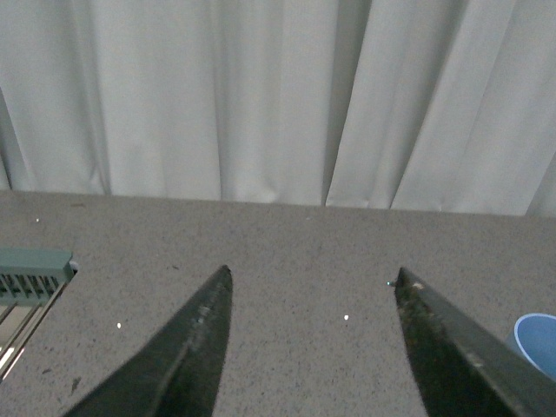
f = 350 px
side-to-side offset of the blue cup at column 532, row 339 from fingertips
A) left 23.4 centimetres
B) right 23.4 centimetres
B
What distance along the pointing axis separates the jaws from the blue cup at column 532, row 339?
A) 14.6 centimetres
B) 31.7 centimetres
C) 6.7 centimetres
A
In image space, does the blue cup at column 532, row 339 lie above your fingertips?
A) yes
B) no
B
